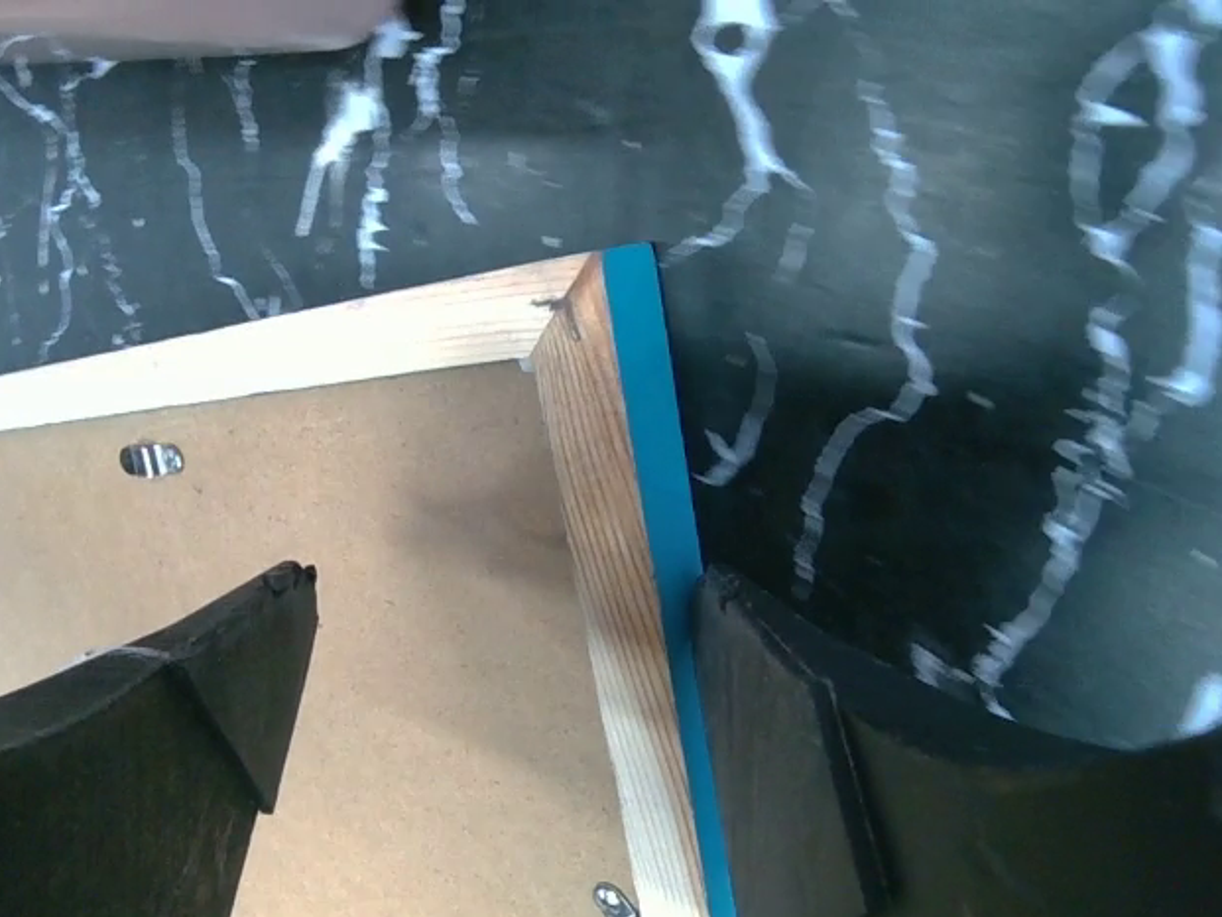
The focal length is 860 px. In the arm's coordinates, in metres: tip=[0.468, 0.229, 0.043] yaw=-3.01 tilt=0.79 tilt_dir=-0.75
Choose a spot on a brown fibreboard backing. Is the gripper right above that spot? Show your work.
Brown fibreboard backing: pixel (437, 837)
Going straight down, the gripper lands at: (543, 553)
Error right in the image: about -0.032 m
Error up in the image: about -0.083 m
Image right, in the arm's axes = (cos(yaw), sin(yaw)) = (cos(-3.01), sin(-3.01)) = (-0.991, -0.131)
Image up, in the arm's axes = (-sin(yaw), cos(yaw)) = (0.131, -0.991)
Move = error right * image right + error up * image up = -0.032 * (-0.991, -0.131) + (-0.083) * (0.131, -0.991) = (0.021, 0.086) m
Goal = tip + move = (0.468, 0.229) + (0.021, 0.086) = (0.489, 0.315) m
Distance to move = sqrt(0.021^2 + 0.086^2) = 0.089 m
Lined up (within 0.02 m)? 0.089 >= 0.02, so no
